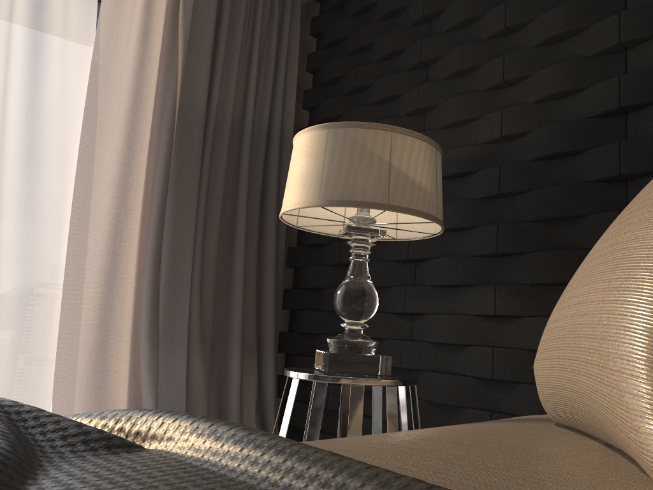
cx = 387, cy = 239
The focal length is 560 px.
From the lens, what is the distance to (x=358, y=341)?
57.9 inches

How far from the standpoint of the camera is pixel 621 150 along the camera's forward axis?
1574 millimetres

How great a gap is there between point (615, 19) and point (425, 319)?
114 cm

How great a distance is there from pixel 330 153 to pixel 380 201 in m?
0.18

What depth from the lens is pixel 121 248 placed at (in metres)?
2.09

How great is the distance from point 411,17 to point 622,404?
2248mm

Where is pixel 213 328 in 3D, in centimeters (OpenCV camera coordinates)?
(-77, 39, 246)

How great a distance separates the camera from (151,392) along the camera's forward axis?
6.70ft

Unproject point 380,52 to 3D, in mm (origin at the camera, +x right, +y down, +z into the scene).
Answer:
(-33, -809, 2431)

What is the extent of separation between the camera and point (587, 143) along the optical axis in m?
1.67

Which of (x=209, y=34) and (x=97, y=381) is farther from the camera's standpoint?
(x=209, y=34)

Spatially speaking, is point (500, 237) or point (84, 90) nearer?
point (500, 237)

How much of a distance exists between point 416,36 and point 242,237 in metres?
1.14

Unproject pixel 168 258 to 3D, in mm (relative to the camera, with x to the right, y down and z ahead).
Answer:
(-887, 78, 2267)

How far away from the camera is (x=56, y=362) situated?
196 cm

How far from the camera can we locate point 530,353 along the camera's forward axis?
5.56ft

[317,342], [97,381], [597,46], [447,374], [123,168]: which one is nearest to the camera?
[597,46]

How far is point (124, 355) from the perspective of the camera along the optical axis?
2.05 m

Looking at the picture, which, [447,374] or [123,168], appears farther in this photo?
[123,168]

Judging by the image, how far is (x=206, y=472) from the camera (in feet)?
0.91

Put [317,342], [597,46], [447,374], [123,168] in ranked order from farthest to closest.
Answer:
[317,342], [123,168], [447,374], [597,46]

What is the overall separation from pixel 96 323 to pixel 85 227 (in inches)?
14.0

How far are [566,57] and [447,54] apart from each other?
50 centimetres
